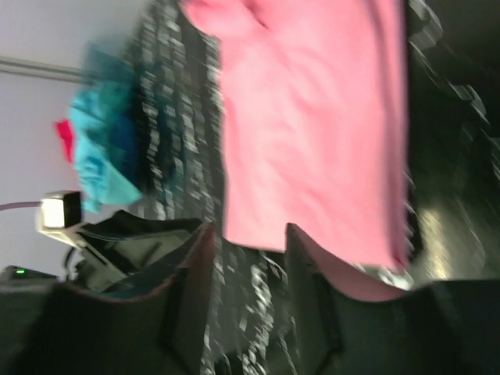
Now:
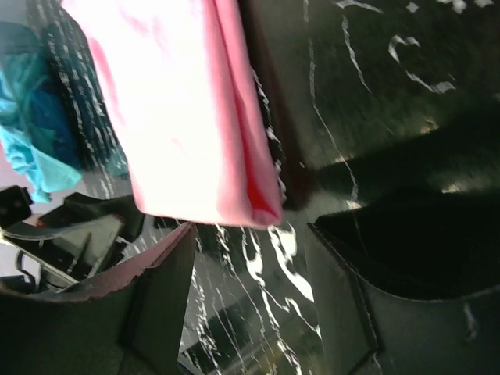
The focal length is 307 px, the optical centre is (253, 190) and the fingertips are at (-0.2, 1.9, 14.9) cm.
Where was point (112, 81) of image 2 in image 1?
[236, 132]
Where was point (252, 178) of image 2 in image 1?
[395, 235]
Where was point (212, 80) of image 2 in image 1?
[379, 164]
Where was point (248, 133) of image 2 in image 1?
[397, 206]
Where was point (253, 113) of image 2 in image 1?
[403, 193]
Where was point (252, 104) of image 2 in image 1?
[404, 187]
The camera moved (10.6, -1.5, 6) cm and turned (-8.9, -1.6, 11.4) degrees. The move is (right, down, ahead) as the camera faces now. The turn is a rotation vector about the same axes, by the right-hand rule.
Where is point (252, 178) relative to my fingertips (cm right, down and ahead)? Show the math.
In image 1: (395, 235)
Lens distortion: small
Corrected for the turn = (395, 235) rotated by (8.9, 1.6, -11.4) degrees = (406, 158)
Parallax in x = 406 - 252 = 154 px
Pixels from centre = 406 - 253 = 153 px
Depth = (focal length * move right - pixels from centre * move ahead) / parallax = (307 * 10.6 - 153 * 6) / 154 = (3254.2 - 918) / 154 = 2336.2 / 154 = 15.2 cm
Right of the camera = (x - centre x) * depth / focal length = (252 - 253) * 15.2 / 307 = 0.0 cm
Down from the camera = (y - centre y) * depth / focal length = (178 - 190) * 15.2 / 307 = -0.6 cm
From the fingertips = (right, down, depth) - fingertips = (0.0, -0.6, 15.2) - (-0.2, 1.9, 14.9) = (0.2, -2.5, 0.3) cm
Would the fingertips close on that exact spot? no
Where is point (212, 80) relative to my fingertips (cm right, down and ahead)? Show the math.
In image 1: (379, 164)
Lens distortion: small
Corrected for the turn = (379, 164) rotated by (8.9, 1.6, -11.4) degrees = (381, 88)
Parallax in x = 381 - 212 = 169 px
Pixels from centre = 381 - 253 = 128 px
Depth = (focal length * move right - pixels from centre * move ahead) / parallax = (307 * 10.6 - 128 * 6) / 169 = (3254.2 - 768) / 169 = 2486.2 / 169 = 14.7 cm
Right of the camera = (x - centre x) * depth / focal length = (212 - 253) * 14.7 / 307 = -2.0 cm
Down from the camera = (y - centre y) * depth / focal length = (80 - 190) * 14.7 / 307 = -5.3 cm
From the fingertips = (right, down, depth) - fingertips = (-2.0, -5.3, 14.7) - (-0.2, 1.9, 14.9) = (-1.8, -7.2, -0.2) cm
Would the fingertips close on that exact spot? no
